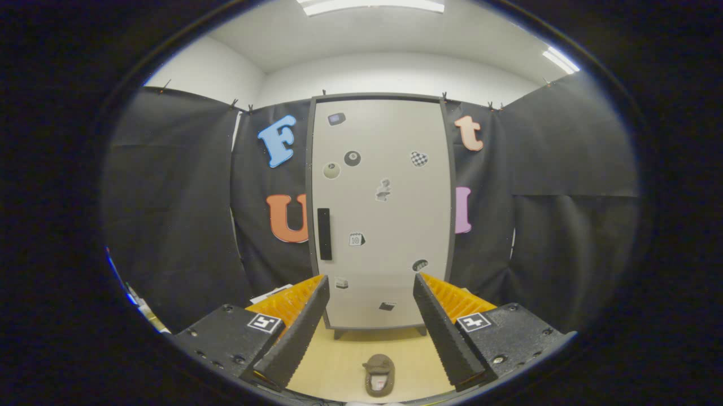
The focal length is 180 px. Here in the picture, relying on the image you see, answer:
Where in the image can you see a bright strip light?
(373, 0)

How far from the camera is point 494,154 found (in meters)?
0.988

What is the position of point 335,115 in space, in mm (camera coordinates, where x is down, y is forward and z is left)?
(-272, 424, 84)

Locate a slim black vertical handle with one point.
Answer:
(324, 234)

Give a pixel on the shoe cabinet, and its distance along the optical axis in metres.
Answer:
(381,208), 0.436 metres

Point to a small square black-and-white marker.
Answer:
[264, 323]

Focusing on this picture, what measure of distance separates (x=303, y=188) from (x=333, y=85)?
3.175ft

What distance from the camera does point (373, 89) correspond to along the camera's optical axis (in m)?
1.104

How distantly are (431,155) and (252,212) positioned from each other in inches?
41.65

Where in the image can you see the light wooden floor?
(406, 361)

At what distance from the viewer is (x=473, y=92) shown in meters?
1.055

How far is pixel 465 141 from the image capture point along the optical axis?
102.6 cm

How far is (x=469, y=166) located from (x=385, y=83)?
0.961 m

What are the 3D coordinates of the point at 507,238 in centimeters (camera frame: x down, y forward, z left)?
(27.0, 95.9, -97.7)

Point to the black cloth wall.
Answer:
(175,214)

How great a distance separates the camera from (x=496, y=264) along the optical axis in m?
0.999

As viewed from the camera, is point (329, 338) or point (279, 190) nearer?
point (329, 338)

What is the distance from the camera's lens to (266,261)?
3.258 feet

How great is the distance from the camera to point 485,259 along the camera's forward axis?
1.018 meters

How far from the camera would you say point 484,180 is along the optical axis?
1.034 m

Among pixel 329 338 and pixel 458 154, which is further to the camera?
pixel 458 154

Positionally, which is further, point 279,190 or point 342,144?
point 279,190

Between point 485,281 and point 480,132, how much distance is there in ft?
4.100
